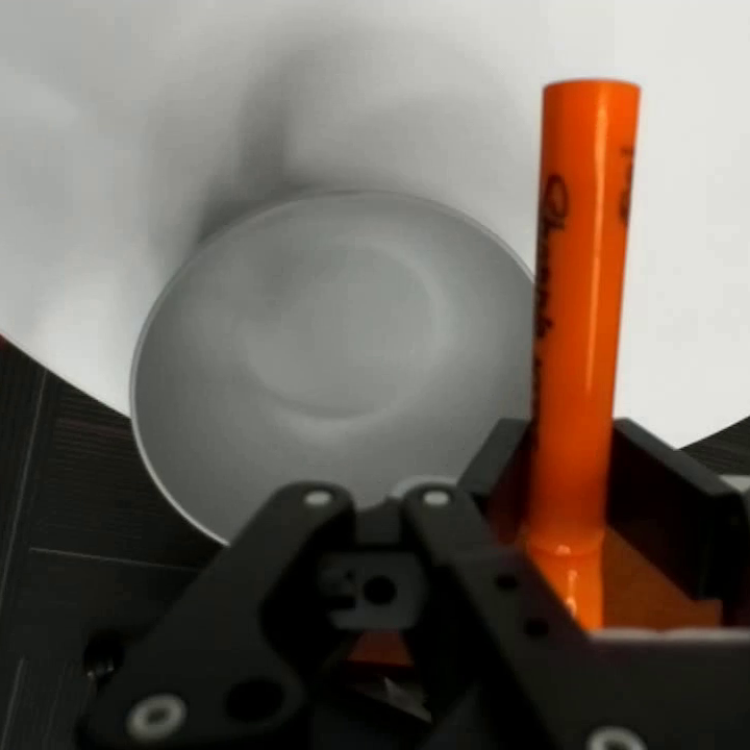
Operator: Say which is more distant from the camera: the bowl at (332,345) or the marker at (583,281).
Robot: bowl
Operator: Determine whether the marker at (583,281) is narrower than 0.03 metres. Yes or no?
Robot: yes
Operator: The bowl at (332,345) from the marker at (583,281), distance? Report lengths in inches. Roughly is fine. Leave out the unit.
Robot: 9
